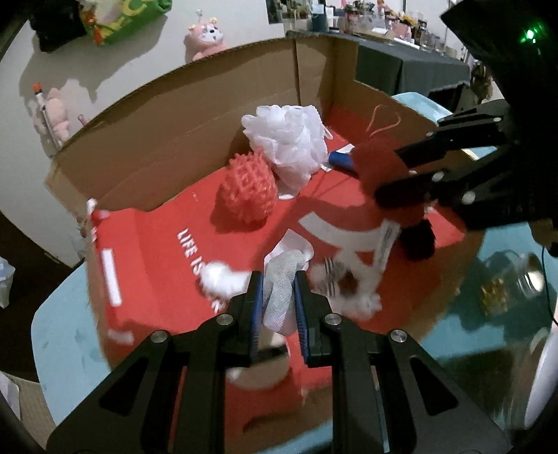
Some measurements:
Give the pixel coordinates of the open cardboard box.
(196, 116)
